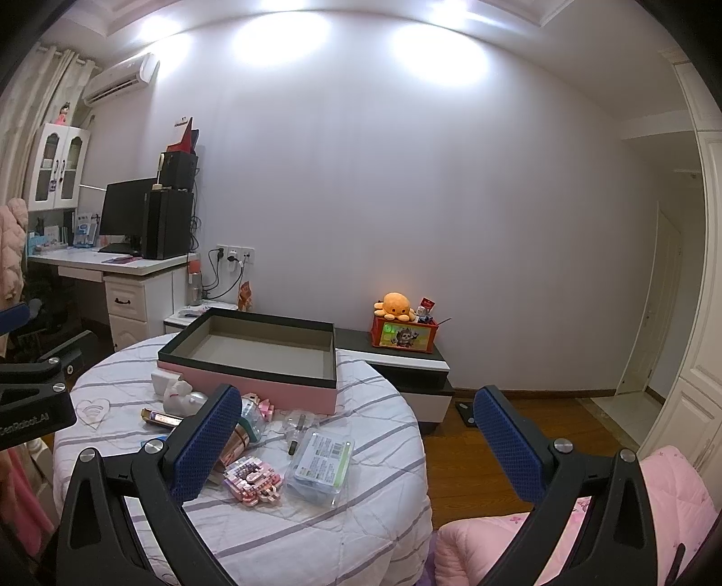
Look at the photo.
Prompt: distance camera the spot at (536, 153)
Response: 131 cm

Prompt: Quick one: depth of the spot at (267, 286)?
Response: 152 cm

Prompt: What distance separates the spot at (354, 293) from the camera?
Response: 155 cm

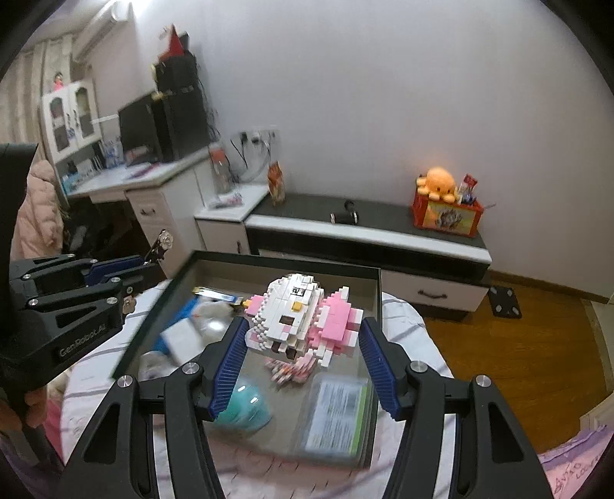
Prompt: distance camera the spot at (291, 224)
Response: 105 cm

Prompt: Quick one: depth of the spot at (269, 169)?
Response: 109 cm

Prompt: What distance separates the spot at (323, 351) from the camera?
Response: 10 cm

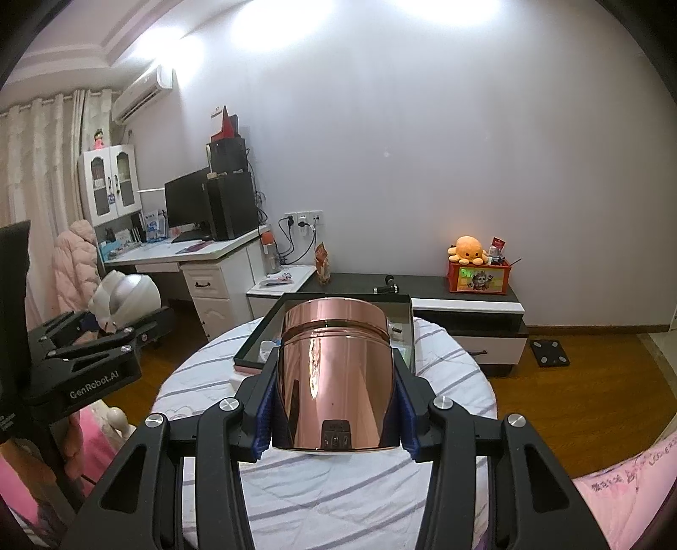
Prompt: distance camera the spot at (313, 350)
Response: 9 cm

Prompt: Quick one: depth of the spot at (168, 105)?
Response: 140 cm

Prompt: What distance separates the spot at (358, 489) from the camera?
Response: 23 cm

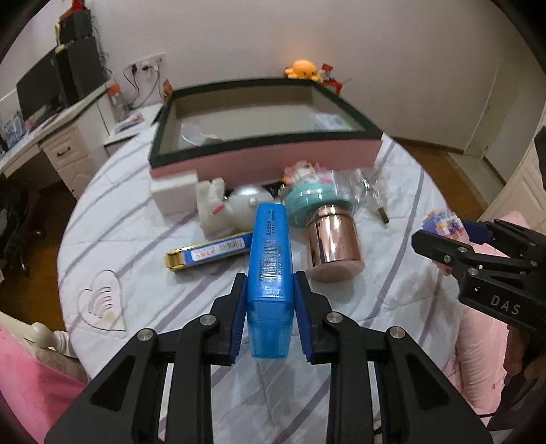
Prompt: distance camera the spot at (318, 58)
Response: 102 cm

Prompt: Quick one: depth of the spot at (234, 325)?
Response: 8 cm

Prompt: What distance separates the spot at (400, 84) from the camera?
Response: 116 cm

